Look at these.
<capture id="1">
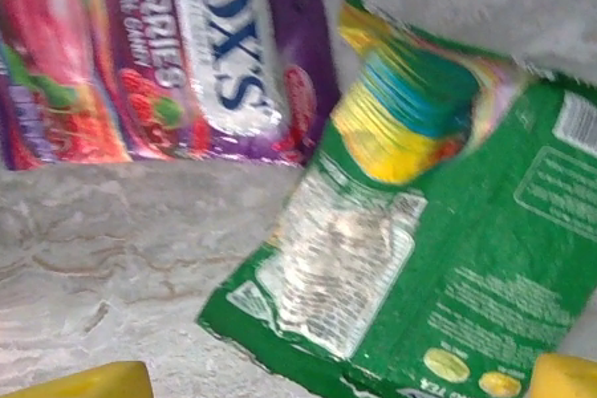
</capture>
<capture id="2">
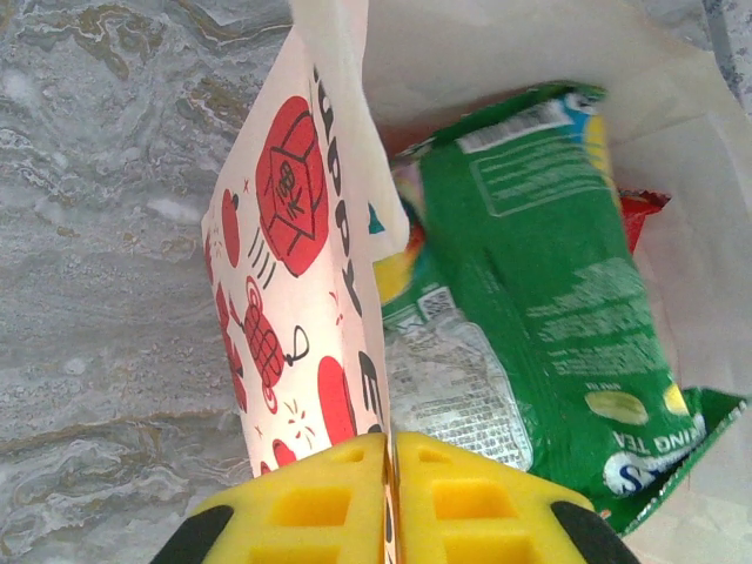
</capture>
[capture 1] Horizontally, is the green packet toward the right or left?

right

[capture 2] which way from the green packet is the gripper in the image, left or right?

left

